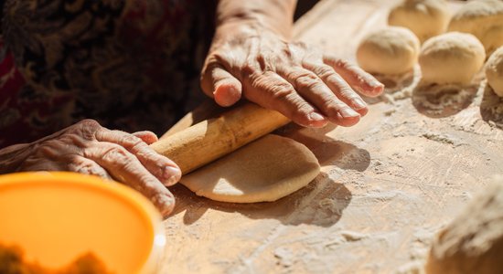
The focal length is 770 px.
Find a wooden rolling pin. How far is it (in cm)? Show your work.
Position in the image: (219, 136)
Endpoints: (158, 152), (281, 114)
Size in the image = √((281 − 158)² + (152 − 114)²) = 129 px
True size ≈ 9.9 cm
Distance from the camera = focal length × true size ÷ size in the image = 770 × 9.9 ÷ 129 = 59.1 cm
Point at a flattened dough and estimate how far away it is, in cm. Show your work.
Position in the image: (255, 173)
Endpoints: (182, 184), (315, 160)
Size in the image = √((315 − 182)² + (184 − 160)²) = 135 px
True size ≈ 10.1 cm
Distance from the camera = focal length × true size ÷ size in the image = 770 × 10.1 ÷ 135 = 57.6 cm
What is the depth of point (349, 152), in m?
0.60
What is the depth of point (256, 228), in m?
0.53
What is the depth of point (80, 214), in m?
0.45
